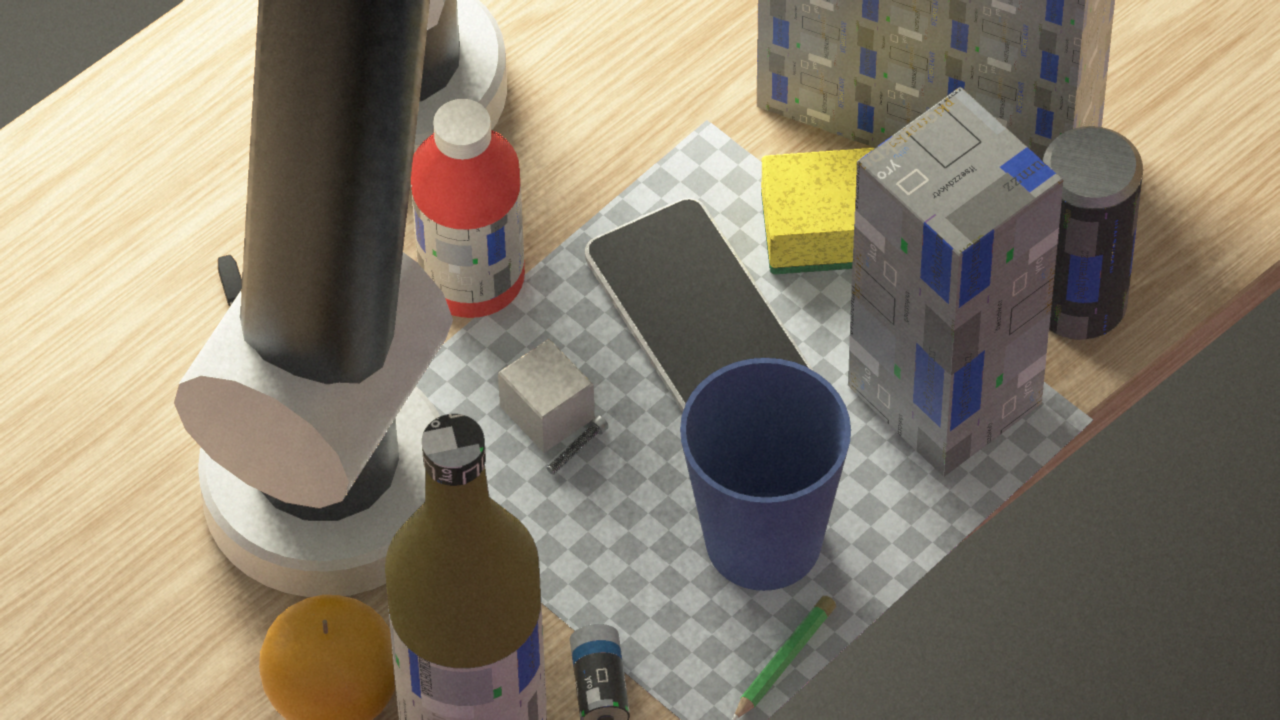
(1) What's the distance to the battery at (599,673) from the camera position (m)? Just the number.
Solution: 2.83
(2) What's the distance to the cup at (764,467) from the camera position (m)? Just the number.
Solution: 2.90
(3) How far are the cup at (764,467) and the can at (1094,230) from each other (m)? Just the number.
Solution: 0.22
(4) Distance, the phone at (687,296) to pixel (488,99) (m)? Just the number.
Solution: 0.16
